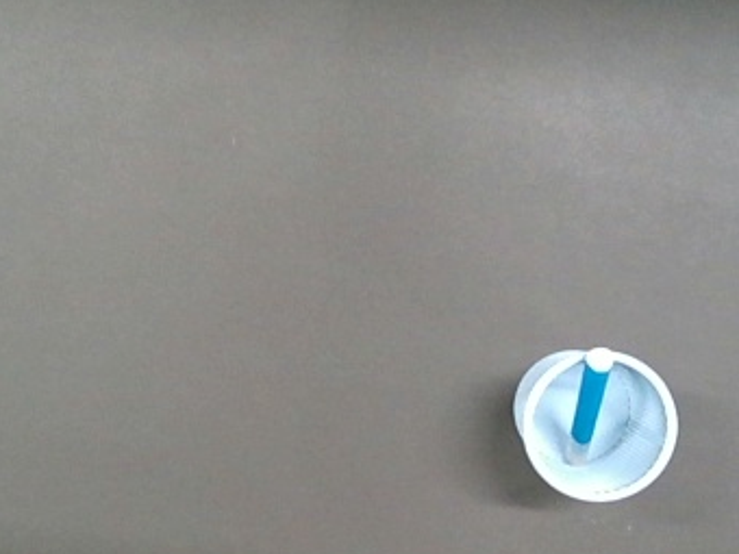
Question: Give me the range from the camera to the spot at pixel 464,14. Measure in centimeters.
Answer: 60.5 cm

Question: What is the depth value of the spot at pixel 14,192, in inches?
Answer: 24.3 in

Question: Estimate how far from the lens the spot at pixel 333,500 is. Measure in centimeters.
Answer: 59.6 cm

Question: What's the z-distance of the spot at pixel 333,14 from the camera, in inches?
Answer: 24.0 in

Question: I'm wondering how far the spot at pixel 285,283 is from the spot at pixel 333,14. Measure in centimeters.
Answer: 19.0 cm

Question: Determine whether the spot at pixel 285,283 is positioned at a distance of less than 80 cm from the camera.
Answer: yes

